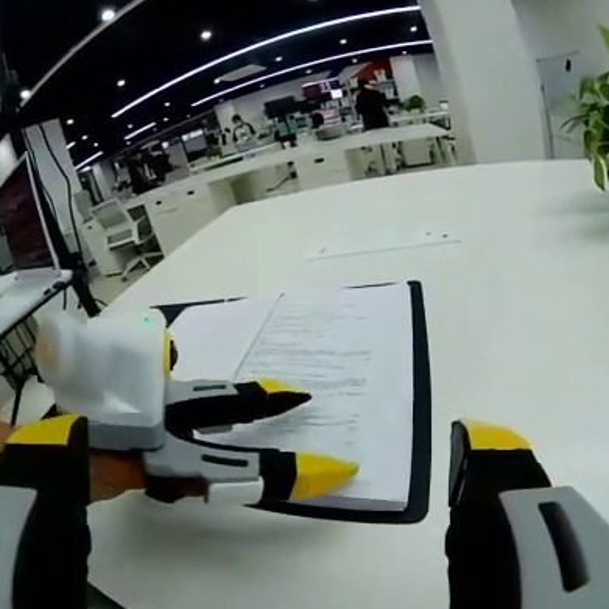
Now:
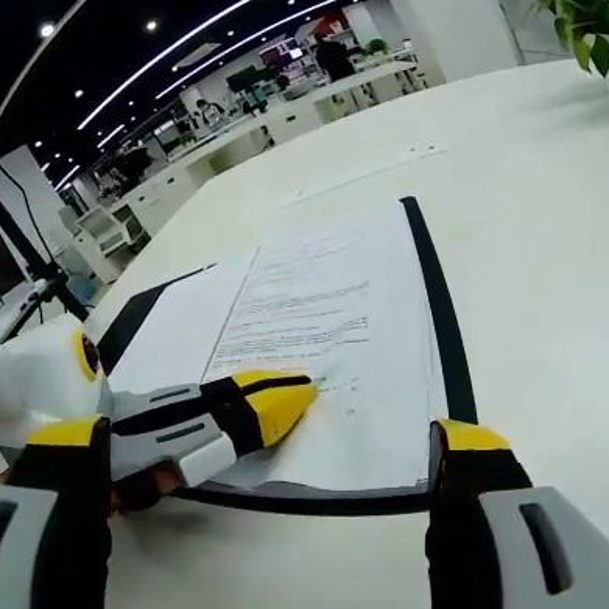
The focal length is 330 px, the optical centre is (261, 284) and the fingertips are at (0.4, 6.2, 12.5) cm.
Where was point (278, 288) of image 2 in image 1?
[294, 338]
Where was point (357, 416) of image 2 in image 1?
[353, 447]
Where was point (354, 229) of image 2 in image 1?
[365, 301]
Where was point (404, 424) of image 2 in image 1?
[388, 460]
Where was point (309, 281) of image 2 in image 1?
[321, 337]
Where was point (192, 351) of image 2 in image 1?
[212, 374]
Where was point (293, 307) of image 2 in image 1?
[305, 357]
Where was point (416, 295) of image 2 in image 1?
[405, 370]
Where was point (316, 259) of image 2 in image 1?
[330, 320]
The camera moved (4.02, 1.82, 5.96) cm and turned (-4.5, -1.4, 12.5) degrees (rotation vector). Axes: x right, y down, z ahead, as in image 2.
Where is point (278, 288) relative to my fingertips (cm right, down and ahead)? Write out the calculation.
Match in image 1: (294, 338)
Lens distortion: small
Without the rotation = (294, 338) rotated by (4.5, 1.4, -12.5) degrees = (310, 303)
Shift in x = 310 − 278 = 32 px
Pixels from centre = 310 − 261 = 49 px
Depth = (focal length × move right − pixels from centre × move ahead) ÷ shift = (330 × 4.02 − 49 × 5.96) ÷ 32 = (1326.6 − 292.04) ÷ 32 = 1034.56 ÷ 32 = 32.3 cm
Right of the camera = (x − centre x) × depth ÷ focal length = (278 − 261) × 32.3 ÷ 330 = 1.7 cm
Down from the camera = (y − centre y) × depth ÷ focal length = (288 − 284) × 32.3 ÷ 330 = 0.4 cm
From the fingertips = (right, down, depth) − fingertips = (1.7, 0.4, 32.3) − (0.4, 6.2, 12.5) = (1.3, -5.8, 19.8) cm
Between the fingers? no
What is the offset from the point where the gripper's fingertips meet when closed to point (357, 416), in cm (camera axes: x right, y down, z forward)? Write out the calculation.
Match in image 1: (353, 447)
Lens distortion: too large to triangulate
Depth by eye ≈ 16.6 cm
Right of the camera ≈ 5.3 cm
Down from the camera ≈ 7.3 cm
From the fingertips = (right, down, depth) − fingertips = (5.3, 7.3, 16.6) − (0.4, 6.2, 12.5) = (4.9, 1.1, 4.1) cm
Between the fingers? no
